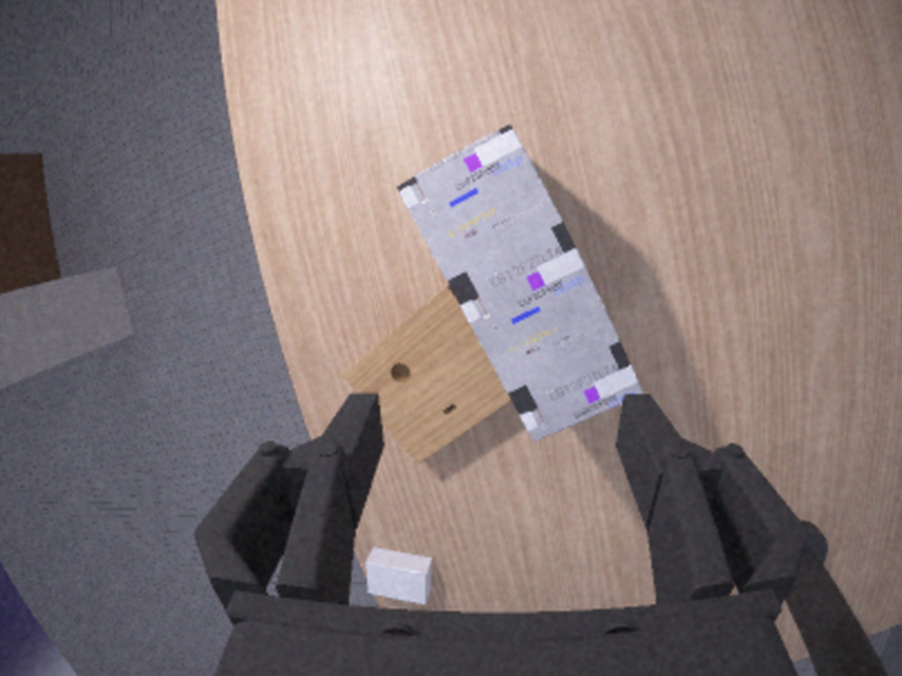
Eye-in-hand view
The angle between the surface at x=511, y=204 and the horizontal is 0°.
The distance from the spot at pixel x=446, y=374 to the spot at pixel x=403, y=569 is 221 millimeters.
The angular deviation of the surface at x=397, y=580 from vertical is 89°.
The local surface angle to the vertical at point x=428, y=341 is 90°.
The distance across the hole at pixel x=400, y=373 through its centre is 18 millimeters.
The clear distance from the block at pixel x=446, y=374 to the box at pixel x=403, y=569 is 130 millimeters.
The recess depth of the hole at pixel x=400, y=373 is 17 millimeters.
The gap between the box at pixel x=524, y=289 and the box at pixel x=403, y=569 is 228 millimeters.
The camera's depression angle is 72°.
